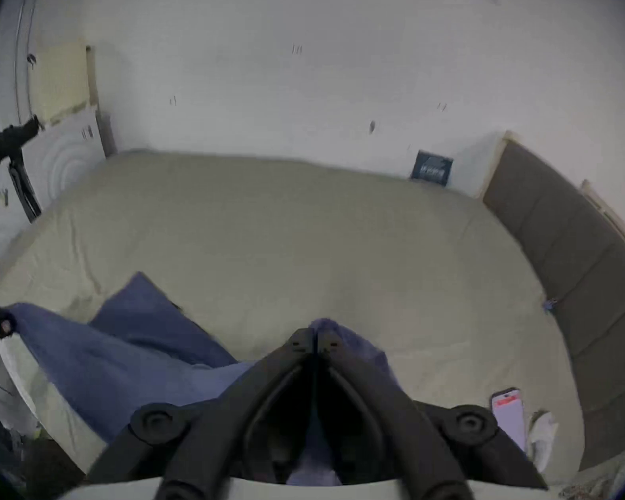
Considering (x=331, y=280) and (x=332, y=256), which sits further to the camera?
(x=332, y=256)

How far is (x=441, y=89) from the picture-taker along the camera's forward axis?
64.1 cm

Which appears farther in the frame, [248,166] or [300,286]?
[248,166]

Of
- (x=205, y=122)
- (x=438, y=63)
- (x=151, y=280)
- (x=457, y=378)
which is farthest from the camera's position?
(x=205, y=122)

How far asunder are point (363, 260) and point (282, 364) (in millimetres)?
469

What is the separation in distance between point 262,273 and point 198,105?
915 mm

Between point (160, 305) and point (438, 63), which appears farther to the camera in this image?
point (438, 63)

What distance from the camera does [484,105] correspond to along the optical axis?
625 millimetres

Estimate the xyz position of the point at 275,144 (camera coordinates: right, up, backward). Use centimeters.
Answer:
(-17.1, 46.9, -92.8)

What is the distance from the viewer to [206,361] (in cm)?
30.2

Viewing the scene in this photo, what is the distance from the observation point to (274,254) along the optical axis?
525mm

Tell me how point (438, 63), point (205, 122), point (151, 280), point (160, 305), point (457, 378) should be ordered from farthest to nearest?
point (205, 122) → point (438, 63) → point (151, 280) → point (160, 305) → point (457, 378)

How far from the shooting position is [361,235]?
0.600 meters

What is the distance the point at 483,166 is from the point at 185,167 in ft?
4.547

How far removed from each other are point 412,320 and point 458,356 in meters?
0.124

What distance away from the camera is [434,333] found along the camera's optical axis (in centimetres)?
38.8

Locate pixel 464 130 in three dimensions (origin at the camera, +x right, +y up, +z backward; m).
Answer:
(0.653, 0.502, -0.726)

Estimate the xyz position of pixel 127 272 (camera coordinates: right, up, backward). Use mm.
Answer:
(-447, -63, -427)

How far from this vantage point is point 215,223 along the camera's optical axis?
23.29 inches

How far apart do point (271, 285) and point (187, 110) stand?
3.255 feet

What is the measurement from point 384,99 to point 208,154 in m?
0.864

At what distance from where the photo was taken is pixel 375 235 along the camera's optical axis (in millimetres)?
604

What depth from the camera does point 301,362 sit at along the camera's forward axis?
3.26 inches
